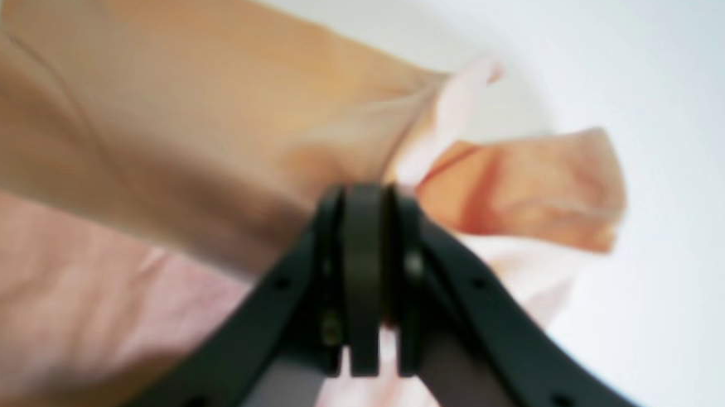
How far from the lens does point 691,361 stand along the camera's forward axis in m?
0.235

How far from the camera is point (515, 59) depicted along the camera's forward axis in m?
0.224

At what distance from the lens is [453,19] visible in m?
0.219

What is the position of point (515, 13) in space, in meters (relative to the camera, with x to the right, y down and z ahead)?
(0.075, -0.091, 0.225)

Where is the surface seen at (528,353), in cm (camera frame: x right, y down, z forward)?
(2.4, 2.2, 6.4)

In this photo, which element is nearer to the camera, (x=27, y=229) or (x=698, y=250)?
(x=27, y=229)

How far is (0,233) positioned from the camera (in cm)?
15.3

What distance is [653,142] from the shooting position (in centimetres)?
23.5

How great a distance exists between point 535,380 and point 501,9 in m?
0.207

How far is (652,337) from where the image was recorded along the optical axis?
0.758 feet

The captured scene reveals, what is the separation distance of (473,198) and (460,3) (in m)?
0.095

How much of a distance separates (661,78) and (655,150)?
38mm

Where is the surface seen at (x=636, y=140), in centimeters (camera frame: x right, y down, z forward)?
(14.3, -3.3, 23.3)

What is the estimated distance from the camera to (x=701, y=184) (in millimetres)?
239

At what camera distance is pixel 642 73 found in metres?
0.236

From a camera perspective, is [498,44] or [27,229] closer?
[27,229]

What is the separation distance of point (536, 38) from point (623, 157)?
0.248 ft

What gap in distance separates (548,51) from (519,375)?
0.207 metres

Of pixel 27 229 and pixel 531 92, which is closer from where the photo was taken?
pixel 27 229

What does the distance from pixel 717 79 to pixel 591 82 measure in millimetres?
80

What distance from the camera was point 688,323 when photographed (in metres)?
0.236
